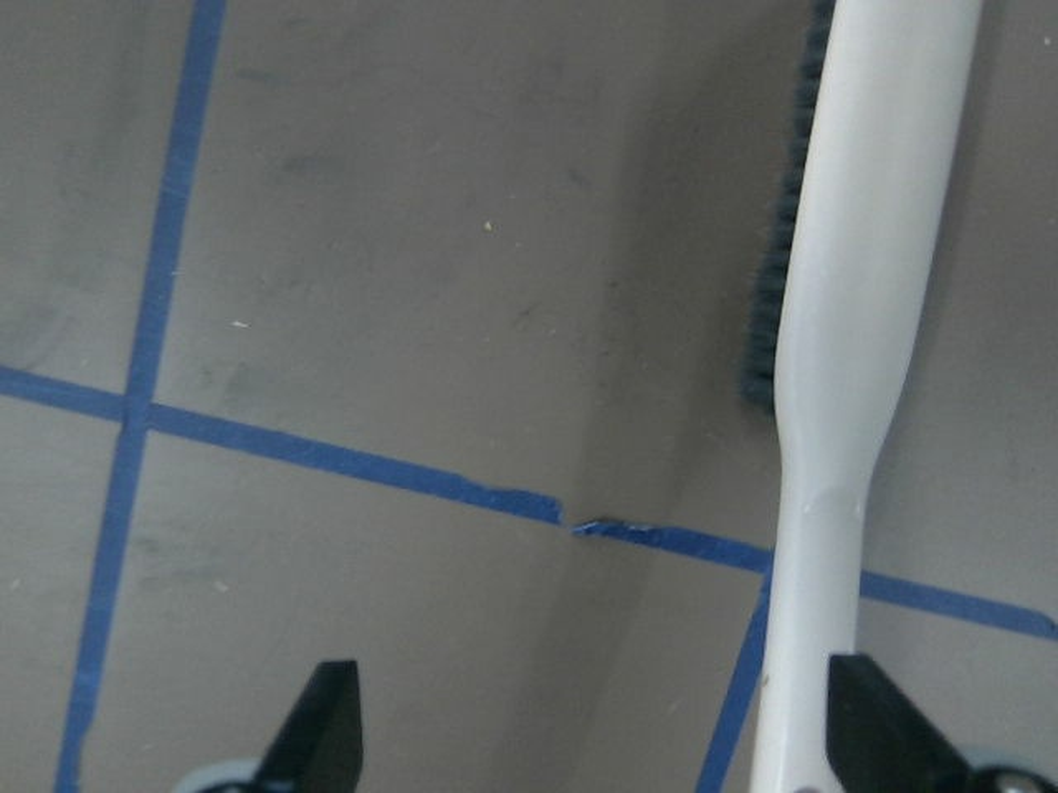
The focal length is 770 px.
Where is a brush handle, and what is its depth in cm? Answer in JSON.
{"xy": [898, 53], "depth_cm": 20.6}
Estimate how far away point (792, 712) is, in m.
0.210
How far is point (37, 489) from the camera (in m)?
0.273
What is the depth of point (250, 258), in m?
0.261
